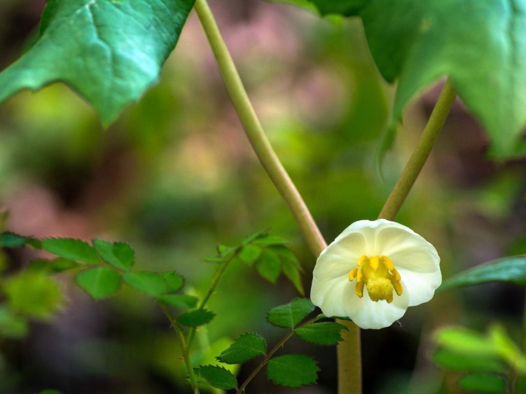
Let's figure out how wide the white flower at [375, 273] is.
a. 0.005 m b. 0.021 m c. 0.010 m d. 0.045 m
d

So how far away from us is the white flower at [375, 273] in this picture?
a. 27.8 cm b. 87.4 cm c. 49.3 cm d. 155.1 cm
a

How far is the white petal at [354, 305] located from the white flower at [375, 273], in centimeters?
1.3 cm

